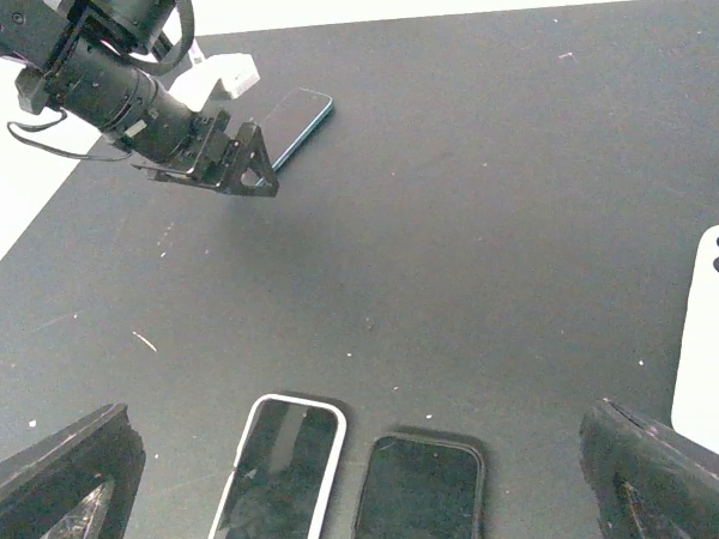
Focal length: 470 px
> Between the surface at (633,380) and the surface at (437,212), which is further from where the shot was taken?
the surface at (437,212)
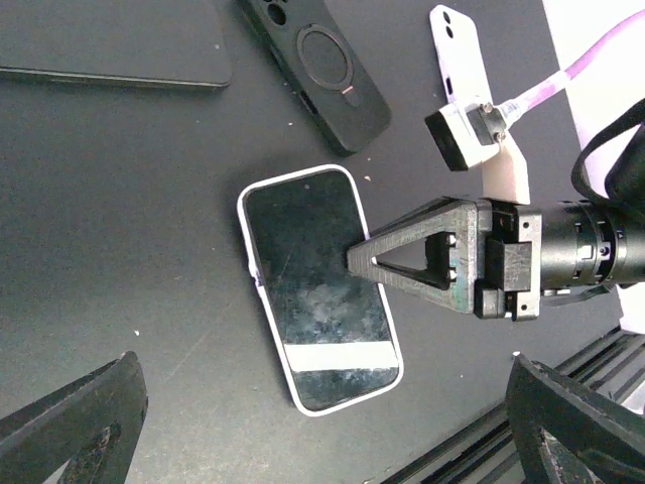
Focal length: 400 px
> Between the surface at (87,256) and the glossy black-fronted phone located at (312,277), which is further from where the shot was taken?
the glossy black-fronted phone located at (312,277)
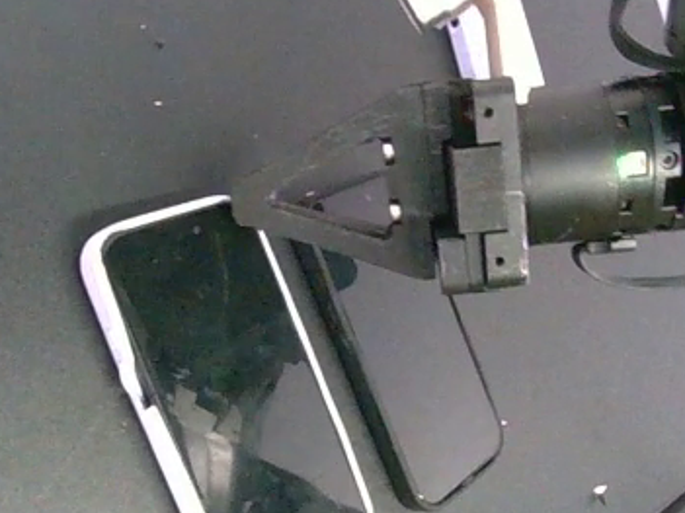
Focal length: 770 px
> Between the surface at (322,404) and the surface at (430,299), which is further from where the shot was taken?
the surface at (430,299)
